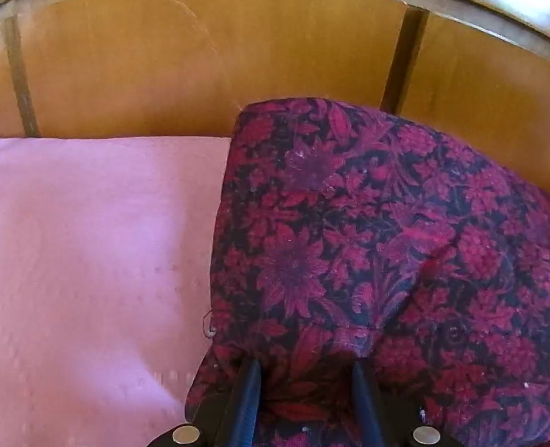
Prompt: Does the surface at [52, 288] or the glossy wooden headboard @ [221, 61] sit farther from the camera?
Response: The glossy wooden headboard @ [221, 61]

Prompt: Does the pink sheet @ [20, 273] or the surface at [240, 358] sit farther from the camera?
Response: The pink sheet @ [20, 273]

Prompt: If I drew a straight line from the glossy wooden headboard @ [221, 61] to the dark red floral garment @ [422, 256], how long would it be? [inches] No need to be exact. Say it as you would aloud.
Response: Ten inches

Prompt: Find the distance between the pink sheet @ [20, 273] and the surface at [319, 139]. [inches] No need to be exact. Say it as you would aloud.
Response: Seven inches

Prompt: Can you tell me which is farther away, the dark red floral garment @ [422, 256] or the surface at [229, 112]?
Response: The surface at [229, 112]

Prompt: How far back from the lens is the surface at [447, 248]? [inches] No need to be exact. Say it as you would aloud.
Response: Six inches

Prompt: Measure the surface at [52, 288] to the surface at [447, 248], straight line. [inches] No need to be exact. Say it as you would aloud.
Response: Eight inches

